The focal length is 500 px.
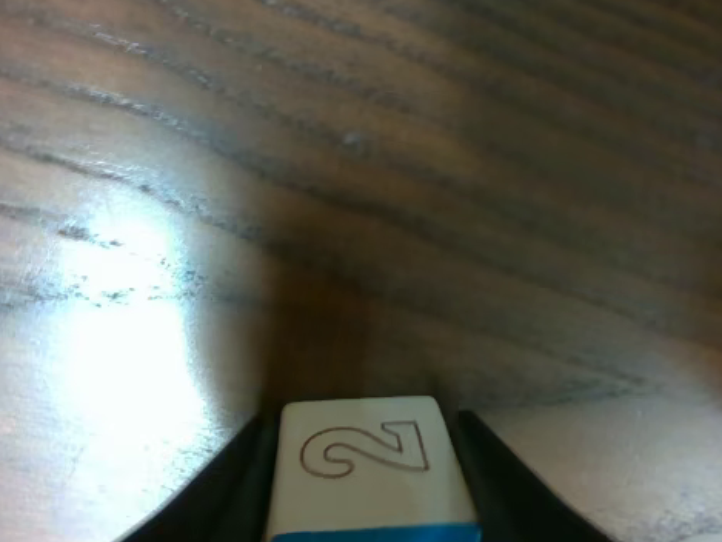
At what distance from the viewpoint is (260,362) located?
0.300 feet

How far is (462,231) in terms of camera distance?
0.087m

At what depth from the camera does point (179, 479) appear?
9.8 centimetres

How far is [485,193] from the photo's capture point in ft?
0.277

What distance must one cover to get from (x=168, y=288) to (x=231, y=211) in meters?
0.018

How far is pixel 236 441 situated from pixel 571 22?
0.085 m

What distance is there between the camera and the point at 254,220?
83 mm

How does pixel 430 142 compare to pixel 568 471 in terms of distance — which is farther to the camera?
pixel 568 471

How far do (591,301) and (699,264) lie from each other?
0.069ft

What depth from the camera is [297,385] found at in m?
0.094

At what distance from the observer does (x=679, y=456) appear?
4.24 inches

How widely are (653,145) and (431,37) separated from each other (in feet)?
0.138

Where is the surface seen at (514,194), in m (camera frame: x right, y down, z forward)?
(0.026, -0.013, 0.085)

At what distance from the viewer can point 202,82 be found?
7.5 cm

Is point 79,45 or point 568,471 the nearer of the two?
point 79,45

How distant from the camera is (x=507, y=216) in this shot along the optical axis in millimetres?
86

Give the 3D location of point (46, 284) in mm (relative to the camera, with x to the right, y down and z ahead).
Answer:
(-53, 2, 83)

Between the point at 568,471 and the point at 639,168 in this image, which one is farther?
the point at 568,471

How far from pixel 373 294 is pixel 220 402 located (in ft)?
0.116

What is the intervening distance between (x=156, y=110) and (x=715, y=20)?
89 mm

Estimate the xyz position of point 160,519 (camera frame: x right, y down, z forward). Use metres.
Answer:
(-0.024, 0.030, 0.060)
